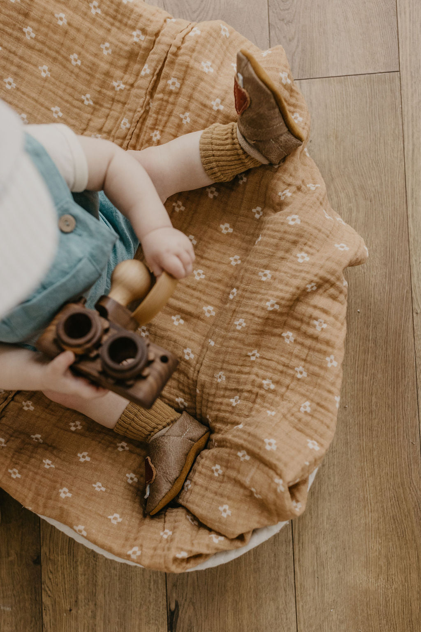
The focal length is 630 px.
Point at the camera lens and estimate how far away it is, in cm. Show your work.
Location: (123, 355)
Edge pixels: (105, 371), (142, 340)
Size in the image = sqrt((142 - 105)^2 + (371 - 340)^2) = 48 px
Actual size ≈ 3.5 cm
Distance from the camera = focal length * actual size / size in the image = 630 * 3.5 / 48 = 45.9 cm
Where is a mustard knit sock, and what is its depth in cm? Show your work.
Location: (145, 420)
Edge pixels: (114, 427), (179, 413)
Size in the image = sqrt((179 - 114)^2 + (427 - 413)^2) = 66 px
Actual size ≈ 6.8 cm
Distance from the camera = focal length * actual size / size in the image = 630 * 6.8 / 66 = 64.9 cm
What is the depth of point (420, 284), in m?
0.735
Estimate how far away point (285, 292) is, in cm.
62.1
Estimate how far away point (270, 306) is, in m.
0.628
